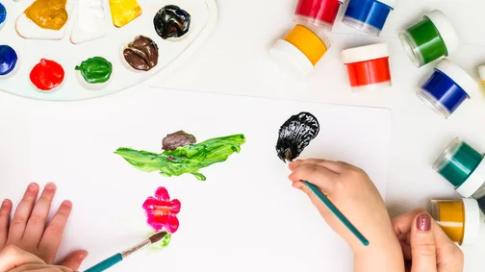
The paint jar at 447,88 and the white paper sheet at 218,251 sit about 20.5 cm from each other.
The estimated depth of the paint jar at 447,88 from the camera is 61.4 cm.
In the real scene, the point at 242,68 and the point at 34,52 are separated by 15.5 cm, point to point.
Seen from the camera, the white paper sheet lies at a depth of 62.1 cm.
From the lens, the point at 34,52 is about 62.3 cm away.
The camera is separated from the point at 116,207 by 62.1 cm.
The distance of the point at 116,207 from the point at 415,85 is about 24.2 cm.
